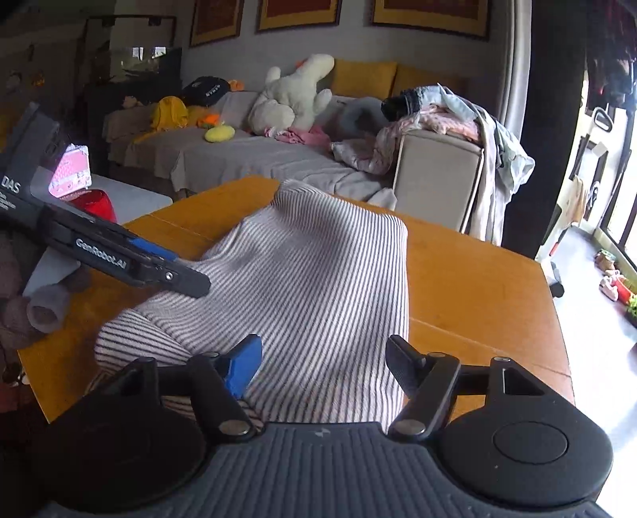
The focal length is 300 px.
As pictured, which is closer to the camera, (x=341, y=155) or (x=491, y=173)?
(x=491, y=173)

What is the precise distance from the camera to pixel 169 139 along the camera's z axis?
1.45 metres

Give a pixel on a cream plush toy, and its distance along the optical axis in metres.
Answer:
[294,95], 1.399 metres

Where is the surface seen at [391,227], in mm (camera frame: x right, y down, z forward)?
(76, -46, 313)

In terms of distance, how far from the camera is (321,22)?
1421 millimetres

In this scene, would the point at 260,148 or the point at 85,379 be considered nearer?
the point at 85,379

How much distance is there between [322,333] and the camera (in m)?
0.20

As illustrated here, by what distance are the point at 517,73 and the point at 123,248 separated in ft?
4.26

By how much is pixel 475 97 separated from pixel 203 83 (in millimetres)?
1844

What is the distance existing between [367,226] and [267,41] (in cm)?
216.1

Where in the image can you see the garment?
(318, 279)

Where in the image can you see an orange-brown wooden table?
(477, 279)

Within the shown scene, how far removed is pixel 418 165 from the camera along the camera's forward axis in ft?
2.58

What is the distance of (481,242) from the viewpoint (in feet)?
1.45

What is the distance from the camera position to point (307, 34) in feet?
4.97

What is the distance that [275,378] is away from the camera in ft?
0.56

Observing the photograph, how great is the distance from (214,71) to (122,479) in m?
2.75

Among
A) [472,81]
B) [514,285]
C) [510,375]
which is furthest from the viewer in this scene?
[472,81]

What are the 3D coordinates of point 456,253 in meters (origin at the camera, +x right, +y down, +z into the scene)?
(0.193, -0.024, 0.395)

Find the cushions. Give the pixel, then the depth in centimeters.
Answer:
(364, 78), 139.4 centimeters

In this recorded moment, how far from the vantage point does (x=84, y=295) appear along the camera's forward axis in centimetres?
23.5

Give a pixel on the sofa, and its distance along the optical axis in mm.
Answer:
(238, 155), 1171 mm
